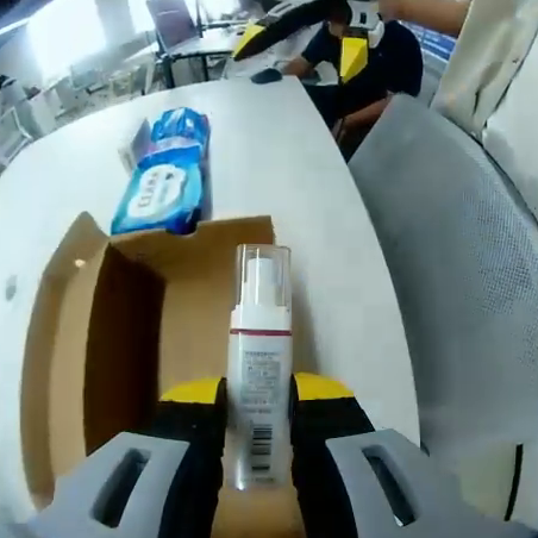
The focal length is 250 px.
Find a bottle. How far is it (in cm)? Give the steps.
Position in the image: (258, 374)
Edge pixels: (227, 367), (292, 367)
Apparent size = 292 - 227 = 65 px
True size ≈ 2.7 cm
Depth = focal length * true size / apparent size = 250 * 2.7 / 65 = 10.4 cm
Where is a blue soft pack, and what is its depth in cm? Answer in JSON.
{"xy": [163, 177], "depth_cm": 32.1}
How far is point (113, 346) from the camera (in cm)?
18.6
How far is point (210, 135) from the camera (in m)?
0.44
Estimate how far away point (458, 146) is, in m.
0.20
